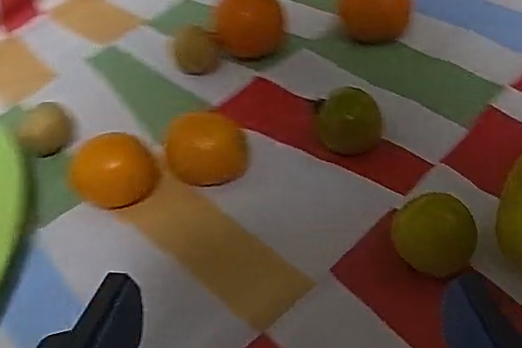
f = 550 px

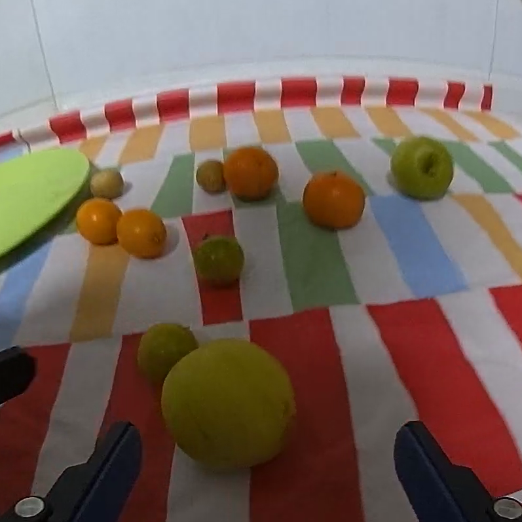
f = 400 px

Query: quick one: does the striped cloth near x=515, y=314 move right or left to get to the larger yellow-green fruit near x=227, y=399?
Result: Left
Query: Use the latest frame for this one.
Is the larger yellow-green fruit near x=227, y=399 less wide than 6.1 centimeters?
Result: Yes
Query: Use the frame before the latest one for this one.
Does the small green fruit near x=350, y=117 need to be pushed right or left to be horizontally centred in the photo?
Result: Left
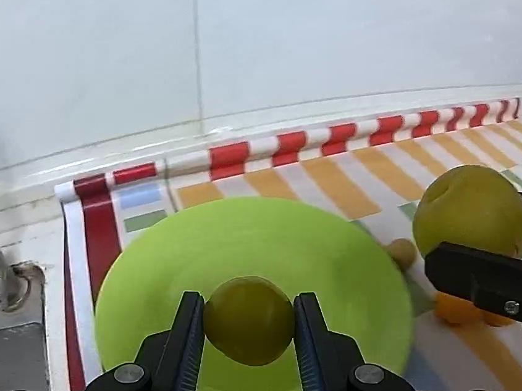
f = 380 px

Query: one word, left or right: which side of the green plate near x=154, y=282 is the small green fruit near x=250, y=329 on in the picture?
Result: Right
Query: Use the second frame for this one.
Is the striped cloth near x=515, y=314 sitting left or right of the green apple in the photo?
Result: Right
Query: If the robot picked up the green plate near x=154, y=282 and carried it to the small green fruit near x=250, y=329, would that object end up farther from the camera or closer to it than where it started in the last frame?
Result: Closer
